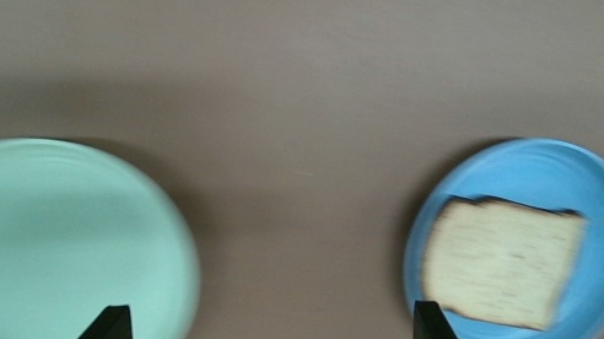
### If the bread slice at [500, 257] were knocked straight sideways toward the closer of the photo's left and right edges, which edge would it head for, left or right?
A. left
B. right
B

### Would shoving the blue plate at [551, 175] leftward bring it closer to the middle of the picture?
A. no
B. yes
B

